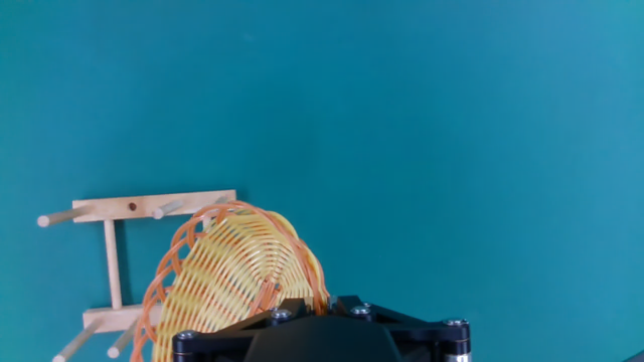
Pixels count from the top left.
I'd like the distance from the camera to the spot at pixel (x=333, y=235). 504 mm, roughly.
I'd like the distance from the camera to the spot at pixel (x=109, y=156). 469 mm, roughly.
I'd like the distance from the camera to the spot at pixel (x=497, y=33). 520 mm, roughly.
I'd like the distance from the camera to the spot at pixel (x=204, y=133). 481 mm, roughly.
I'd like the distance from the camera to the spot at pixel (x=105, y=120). 467 mm, roughly.
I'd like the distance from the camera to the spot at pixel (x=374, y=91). 504 mm, roughly.
